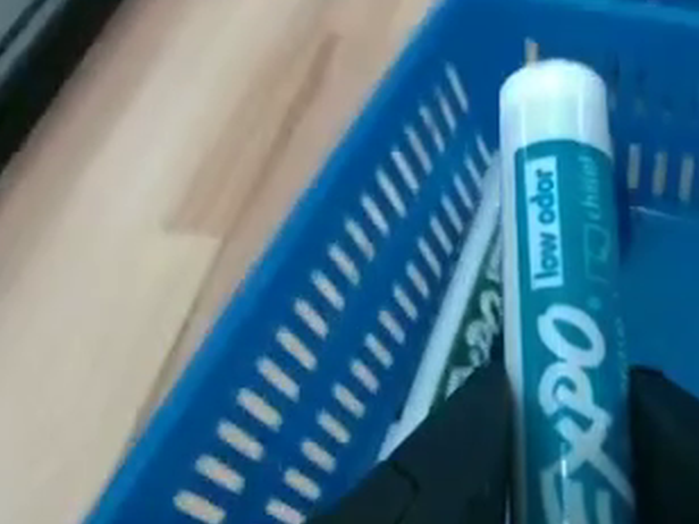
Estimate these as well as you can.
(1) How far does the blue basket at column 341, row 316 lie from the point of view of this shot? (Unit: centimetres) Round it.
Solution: about 16 centimetres
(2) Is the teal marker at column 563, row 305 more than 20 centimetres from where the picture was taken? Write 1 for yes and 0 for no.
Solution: 0
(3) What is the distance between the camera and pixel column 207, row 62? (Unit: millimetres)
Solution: about 286 millimetres
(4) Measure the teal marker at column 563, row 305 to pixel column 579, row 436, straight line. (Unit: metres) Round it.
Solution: about 0.02 metres
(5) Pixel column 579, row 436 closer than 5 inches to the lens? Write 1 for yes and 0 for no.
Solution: 1
